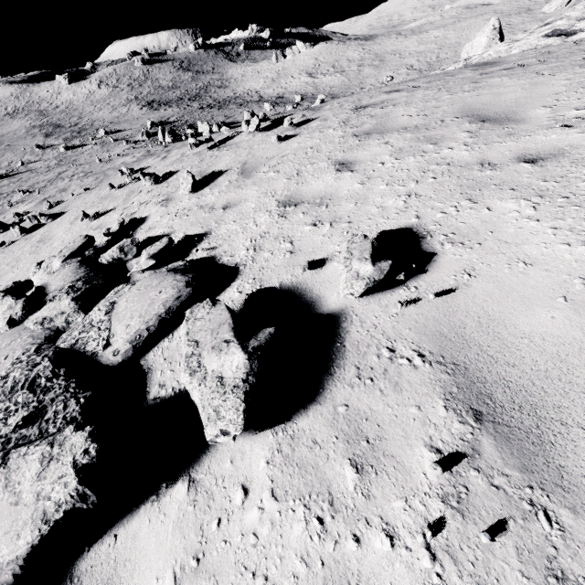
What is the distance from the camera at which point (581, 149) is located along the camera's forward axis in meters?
2.88

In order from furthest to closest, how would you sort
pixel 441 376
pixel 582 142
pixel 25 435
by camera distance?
pixel 582 142
pixel 25 435
pixel 441 376

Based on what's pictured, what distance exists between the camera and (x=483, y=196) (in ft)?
9.51

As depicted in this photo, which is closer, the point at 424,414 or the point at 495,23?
the point at 424,414

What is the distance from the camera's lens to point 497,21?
1658 centimetres

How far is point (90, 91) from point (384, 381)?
4235 inches

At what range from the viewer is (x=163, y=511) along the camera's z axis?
1.92 metres

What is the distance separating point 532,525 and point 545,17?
238 feet

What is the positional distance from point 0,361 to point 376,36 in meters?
89.9

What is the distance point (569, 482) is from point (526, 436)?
22cm

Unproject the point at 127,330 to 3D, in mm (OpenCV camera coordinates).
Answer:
(-1769, 407, 3137)

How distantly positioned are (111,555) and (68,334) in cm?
248

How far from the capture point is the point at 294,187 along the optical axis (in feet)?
15.1

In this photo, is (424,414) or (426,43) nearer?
(424,414)

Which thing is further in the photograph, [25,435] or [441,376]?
[25,435]

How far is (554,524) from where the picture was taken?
1.25 m

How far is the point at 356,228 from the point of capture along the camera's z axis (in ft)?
10.7

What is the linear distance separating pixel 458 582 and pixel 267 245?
10.7ft

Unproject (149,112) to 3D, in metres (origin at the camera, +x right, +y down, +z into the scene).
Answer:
(-27.48, -34.50, 56.19)

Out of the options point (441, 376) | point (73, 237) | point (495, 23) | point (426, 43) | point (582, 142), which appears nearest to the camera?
point (441, 376)

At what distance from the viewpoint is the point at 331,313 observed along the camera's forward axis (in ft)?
8.30

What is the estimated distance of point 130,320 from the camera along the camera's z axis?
318 cm

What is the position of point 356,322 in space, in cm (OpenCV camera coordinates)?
(51, 24, 237)
